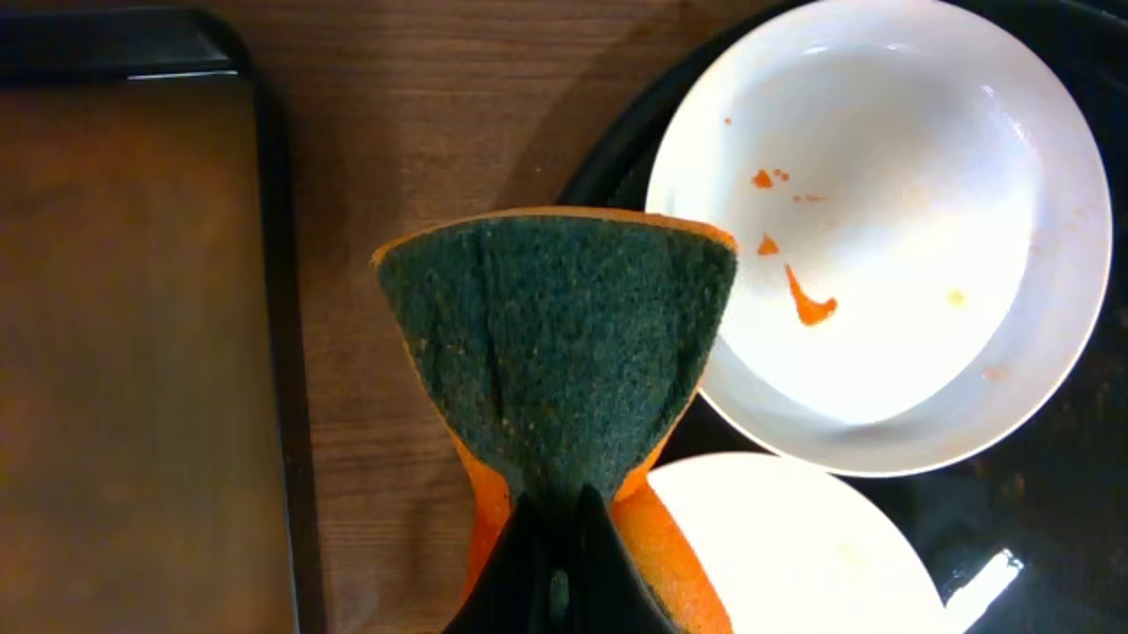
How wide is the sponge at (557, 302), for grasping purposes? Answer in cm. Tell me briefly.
The width of the sponge at (557, 302) is 5.1 cm.
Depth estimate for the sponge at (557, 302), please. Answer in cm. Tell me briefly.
Along the camera's viewing axis, the sponge at (557, 302) is 8.7 cm out.
